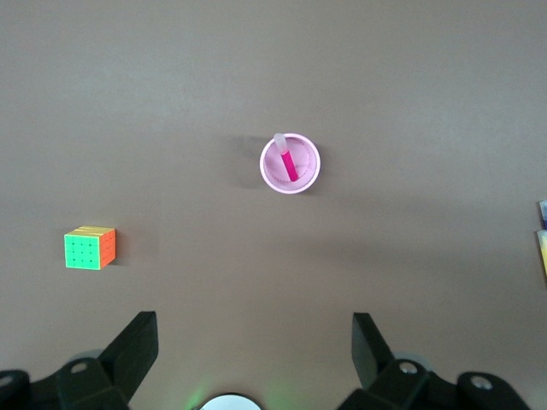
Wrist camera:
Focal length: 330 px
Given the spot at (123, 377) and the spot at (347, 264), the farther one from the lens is the spot at (347, 264).
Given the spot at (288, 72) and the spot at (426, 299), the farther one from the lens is the spot at (426, 299).
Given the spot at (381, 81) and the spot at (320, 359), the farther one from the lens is the spot at (320, 359).
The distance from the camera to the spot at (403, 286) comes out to 643 mm.
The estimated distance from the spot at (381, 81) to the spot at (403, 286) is 384 mm.
